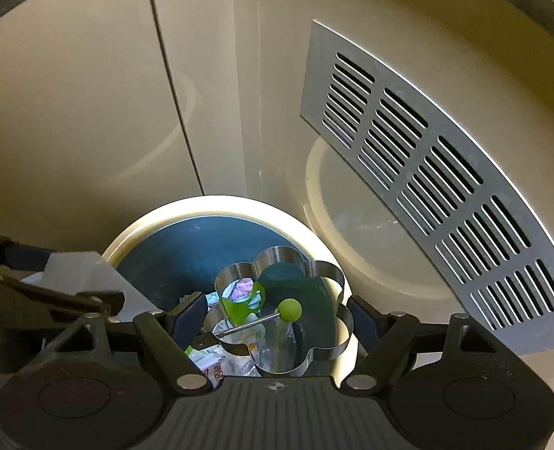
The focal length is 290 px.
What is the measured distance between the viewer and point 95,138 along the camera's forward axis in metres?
0.228

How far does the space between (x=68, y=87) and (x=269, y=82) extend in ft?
0.573

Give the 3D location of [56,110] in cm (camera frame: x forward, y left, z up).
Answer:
(17.6, 18.6, 9.8)

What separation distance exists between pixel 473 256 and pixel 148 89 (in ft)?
0.929

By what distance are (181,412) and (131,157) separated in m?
0.290

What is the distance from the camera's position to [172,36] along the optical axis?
7.77 inches

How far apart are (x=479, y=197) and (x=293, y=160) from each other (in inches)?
7.39

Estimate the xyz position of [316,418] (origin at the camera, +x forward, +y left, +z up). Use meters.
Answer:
(0.045, -0.007, -0.036)

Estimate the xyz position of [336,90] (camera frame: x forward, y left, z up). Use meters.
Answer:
(0.168, -0.037, 0.086)

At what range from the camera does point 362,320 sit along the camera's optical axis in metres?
0.112

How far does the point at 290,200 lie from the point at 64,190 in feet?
0.844

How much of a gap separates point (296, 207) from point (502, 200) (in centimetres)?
24.4

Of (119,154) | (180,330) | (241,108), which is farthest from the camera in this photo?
(241,108)

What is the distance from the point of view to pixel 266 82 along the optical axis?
9.29 inches

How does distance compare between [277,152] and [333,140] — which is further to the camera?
[277,152]

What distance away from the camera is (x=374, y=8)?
0.106 m

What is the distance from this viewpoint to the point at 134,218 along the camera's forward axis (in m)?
0.351

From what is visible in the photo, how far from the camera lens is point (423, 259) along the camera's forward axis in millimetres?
175

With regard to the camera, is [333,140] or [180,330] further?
[333,140]

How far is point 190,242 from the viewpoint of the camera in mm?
358

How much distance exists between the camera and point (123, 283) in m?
0.201

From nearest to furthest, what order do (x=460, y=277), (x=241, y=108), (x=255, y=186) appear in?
(x=460, y=277), (x=241, y=108), (x=255, y=186)
